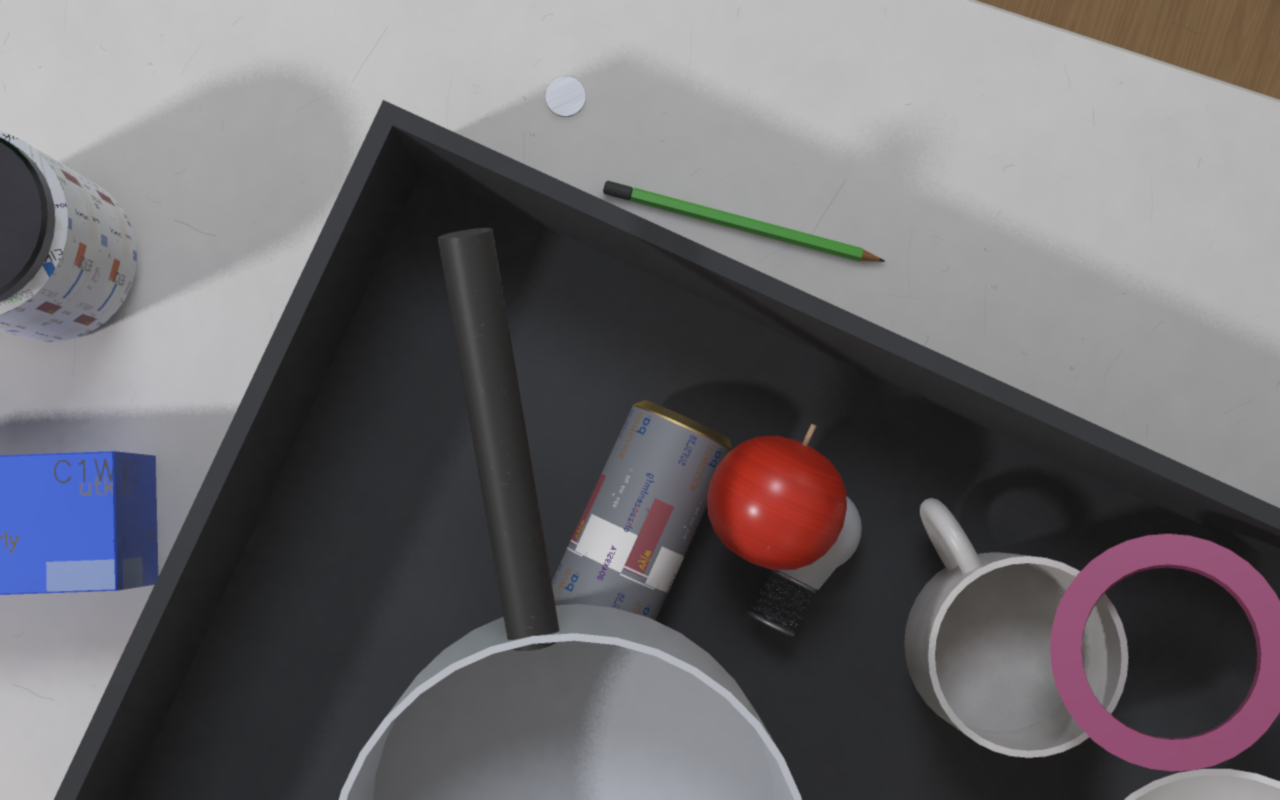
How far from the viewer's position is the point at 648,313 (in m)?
0.969

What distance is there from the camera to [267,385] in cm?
85.0

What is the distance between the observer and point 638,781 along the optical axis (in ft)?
2.968

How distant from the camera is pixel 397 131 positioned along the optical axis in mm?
869

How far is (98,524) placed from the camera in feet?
2.917

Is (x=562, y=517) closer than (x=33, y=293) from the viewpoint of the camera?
No

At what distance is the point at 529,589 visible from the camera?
30.98 inches

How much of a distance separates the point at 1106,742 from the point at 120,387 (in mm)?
505

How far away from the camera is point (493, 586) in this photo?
962 millimetres

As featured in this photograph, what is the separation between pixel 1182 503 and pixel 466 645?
0.342 metres

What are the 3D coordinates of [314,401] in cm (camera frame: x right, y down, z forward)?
(-16.3, 0.1, 96.7)

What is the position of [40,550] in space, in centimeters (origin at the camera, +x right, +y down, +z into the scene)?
(-27.5, 6.9, 88.9)

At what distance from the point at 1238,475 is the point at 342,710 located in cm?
46.1

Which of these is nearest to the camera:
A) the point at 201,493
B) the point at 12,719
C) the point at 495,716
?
the point at 201,493

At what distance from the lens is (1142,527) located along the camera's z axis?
3.160 ft

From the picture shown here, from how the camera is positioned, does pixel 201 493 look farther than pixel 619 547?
No

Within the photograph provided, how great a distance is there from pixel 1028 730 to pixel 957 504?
115 mm

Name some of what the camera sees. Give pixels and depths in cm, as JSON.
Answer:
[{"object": "coin", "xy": [565, 96], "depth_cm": 97.6}, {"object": "can", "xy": [641, 513], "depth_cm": 91.1}]
